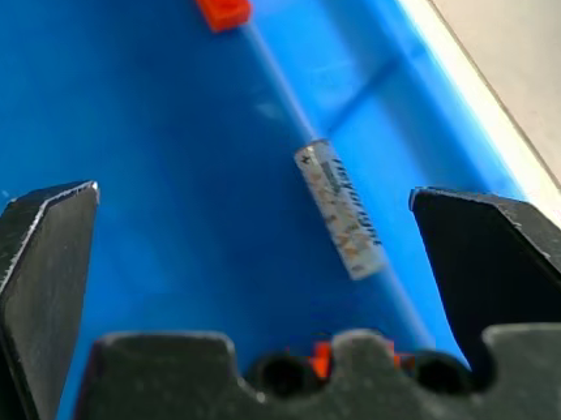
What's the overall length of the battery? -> 46 mm
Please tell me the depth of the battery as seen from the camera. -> 164 mm
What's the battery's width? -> 13 mm
